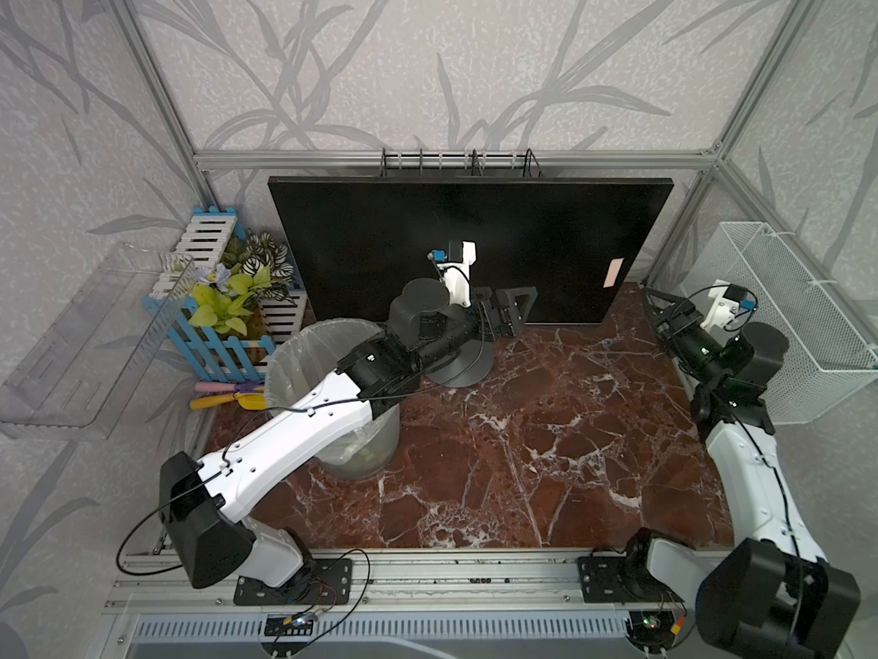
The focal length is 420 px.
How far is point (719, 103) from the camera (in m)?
0.888
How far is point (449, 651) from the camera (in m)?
0.694
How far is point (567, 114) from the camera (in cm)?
91.3
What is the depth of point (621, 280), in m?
0.796
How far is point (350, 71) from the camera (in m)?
0.840
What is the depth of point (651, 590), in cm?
68.6
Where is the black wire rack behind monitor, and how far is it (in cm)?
(391, 160), 95.8 cm
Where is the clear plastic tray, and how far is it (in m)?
(83, 374), 0.693 m
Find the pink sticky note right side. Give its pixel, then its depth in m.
(610, 280), 0.796 m
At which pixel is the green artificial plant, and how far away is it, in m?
(251, 262), 0.869 m
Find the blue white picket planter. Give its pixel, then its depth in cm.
(204, 242), 93.8 cm
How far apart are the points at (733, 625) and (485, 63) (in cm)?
92.7
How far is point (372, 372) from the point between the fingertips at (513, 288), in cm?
26.7
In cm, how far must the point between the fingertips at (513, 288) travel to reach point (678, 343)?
28.0
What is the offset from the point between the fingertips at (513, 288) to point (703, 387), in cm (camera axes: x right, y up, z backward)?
26.8, -14.6, 3.6
